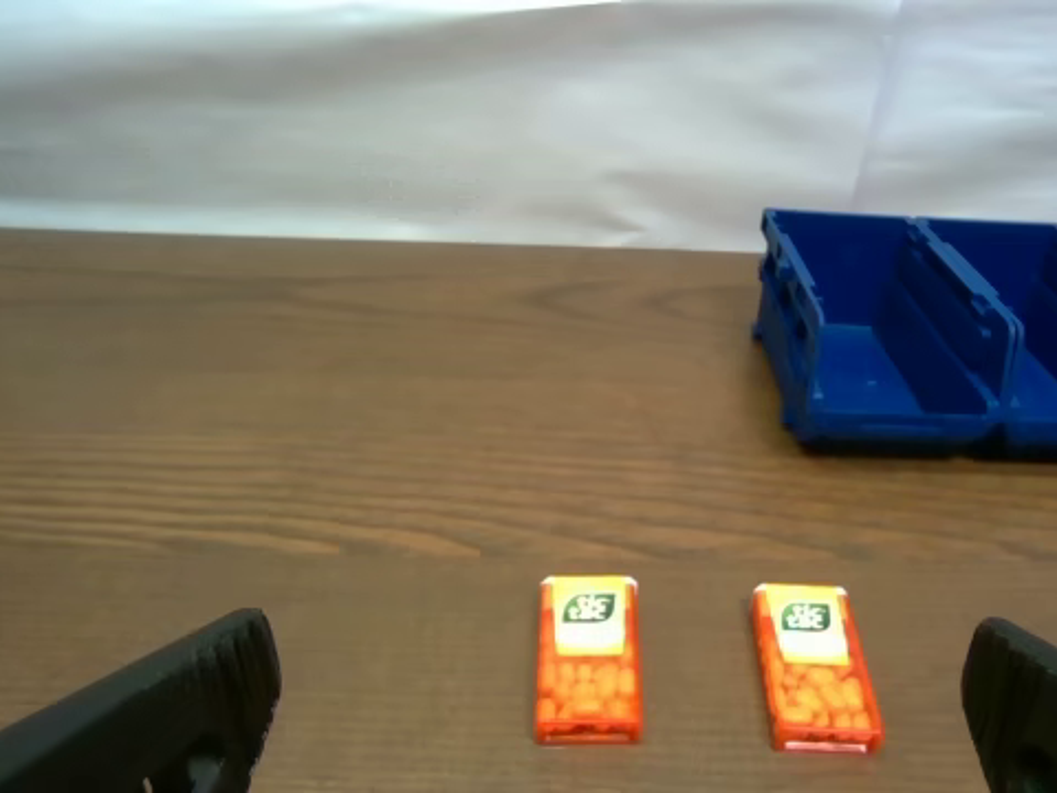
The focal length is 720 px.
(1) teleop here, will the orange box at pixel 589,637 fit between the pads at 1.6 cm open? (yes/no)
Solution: No.
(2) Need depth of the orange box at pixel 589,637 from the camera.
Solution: 26.9 cm.
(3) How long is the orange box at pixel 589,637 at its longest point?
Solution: 6.2 cm.
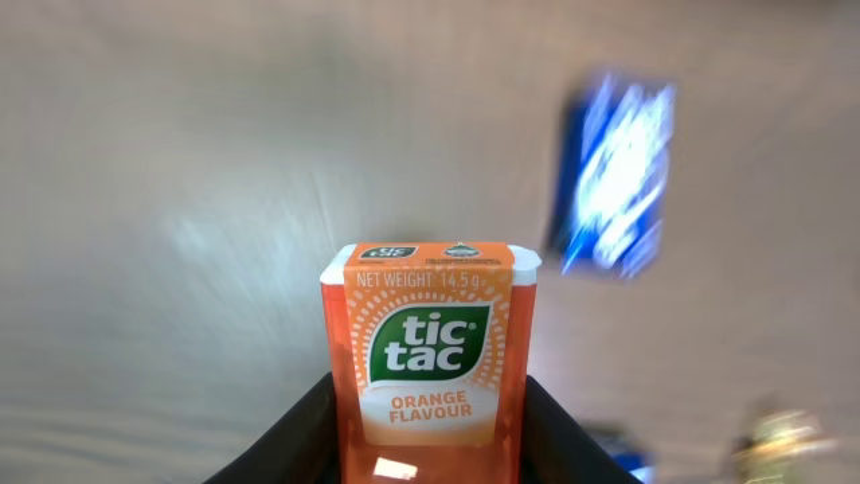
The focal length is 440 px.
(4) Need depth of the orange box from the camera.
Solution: 7.5 cm.
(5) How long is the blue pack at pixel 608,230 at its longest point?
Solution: 10.3 cm.
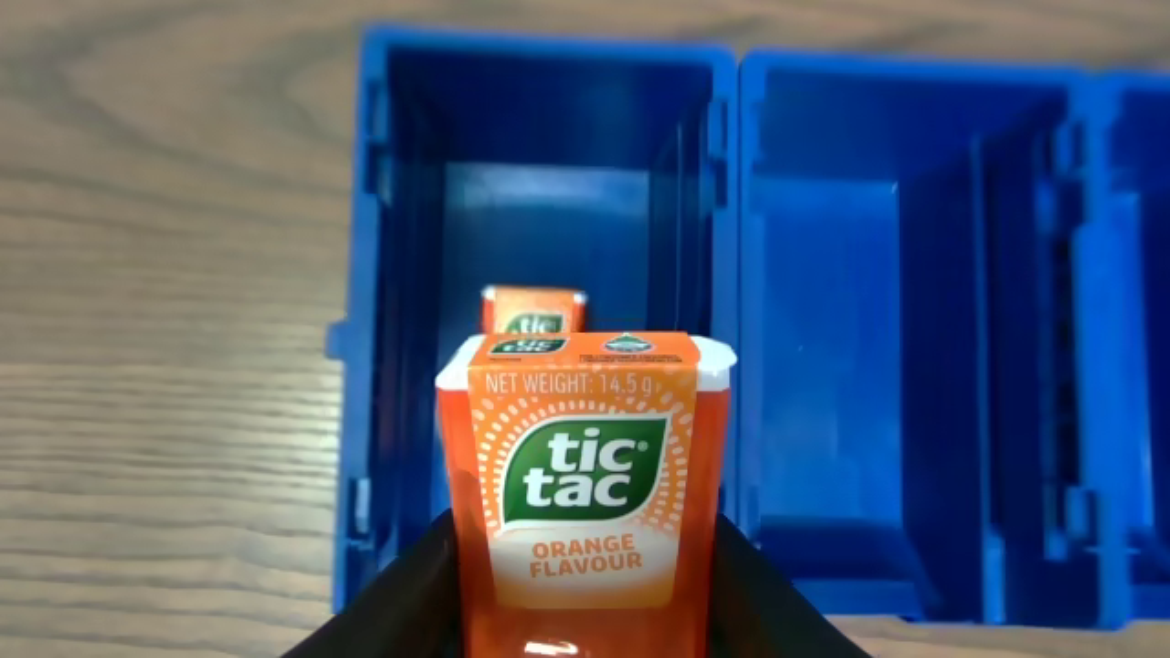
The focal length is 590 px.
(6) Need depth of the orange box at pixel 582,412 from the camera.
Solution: 7.5 cm.
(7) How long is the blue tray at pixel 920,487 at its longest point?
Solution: 17.3 cm.
